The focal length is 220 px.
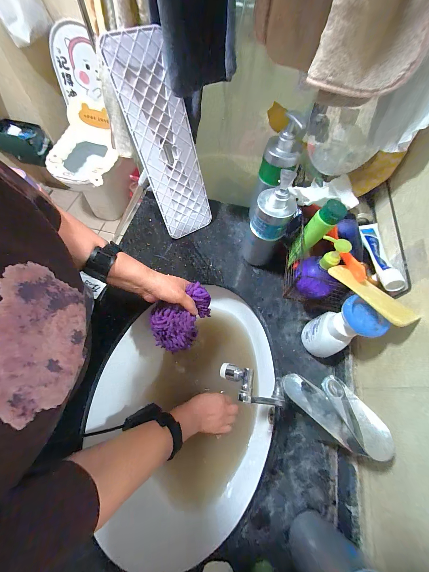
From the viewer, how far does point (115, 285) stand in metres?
0.384

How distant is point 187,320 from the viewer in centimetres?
43.7

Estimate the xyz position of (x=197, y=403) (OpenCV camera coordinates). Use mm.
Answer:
(-36, 250, 467)

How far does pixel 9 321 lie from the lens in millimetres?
192

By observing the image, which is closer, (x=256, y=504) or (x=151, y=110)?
(x=256, y=504)

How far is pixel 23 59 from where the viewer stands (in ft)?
3.422

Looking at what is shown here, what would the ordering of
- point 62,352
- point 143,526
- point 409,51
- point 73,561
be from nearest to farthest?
point 62,352, point 409,51, point 73,561, point 143,526

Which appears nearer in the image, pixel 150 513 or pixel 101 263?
pixel 101 263

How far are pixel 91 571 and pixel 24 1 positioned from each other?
1.827 m

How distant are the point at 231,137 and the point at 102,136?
30.60 inches

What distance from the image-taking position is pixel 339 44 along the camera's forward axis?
27.6cm

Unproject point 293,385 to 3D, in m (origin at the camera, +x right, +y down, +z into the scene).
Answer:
(0.117, 0.146, 0.322)

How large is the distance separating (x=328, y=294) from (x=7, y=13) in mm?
1688

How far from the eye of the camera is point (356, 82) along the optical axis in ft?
0.980

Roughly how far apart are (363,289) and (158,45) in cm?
53.6

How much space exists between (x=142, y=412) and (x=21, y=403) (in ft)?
0.882

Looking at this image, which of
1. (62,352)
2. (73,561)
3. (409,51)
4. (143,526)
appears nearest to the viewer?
(62,352)

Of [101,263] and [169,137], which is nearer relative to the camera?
[101,263]

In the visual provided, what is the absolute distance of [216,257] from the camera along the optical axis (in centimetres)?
56.1

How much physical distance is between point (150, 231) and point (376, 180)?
522 millimetres

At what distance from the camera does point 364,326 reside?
0.327m

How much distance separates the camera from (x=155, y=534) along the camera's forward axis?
36.8cm

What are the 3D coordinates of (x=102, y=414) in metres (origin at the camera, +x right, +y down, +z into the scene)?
(-0.224, 0.256, 0.437)
